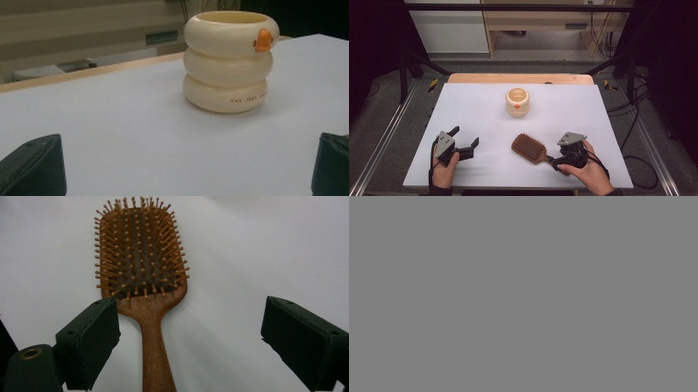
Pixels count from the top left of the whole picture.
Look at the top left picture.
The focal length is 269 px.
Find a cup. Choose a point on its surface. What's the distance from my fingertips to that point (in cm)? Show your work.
Where the fingertips would meet: pixel (182, 145), depth ≈ 11.4 cm
Cup: pixel (231, 61), depth ≈ 27.7 cm
Forward = object depth − fingertip depth = 27.7 − 11.4 = 16.3 cm
Right of the fingertips ≈ 6.5 cm
Down from the fingertips ≈ -7.7 cm
Total distance = √(forward² + right² + down²) = √(16.3² + 6.5² + (-7.7)²) = 19.2 cm
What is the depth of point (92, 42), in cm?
144.0
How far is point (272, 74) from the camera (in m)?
0.416
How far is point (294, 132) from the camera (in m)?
0.278
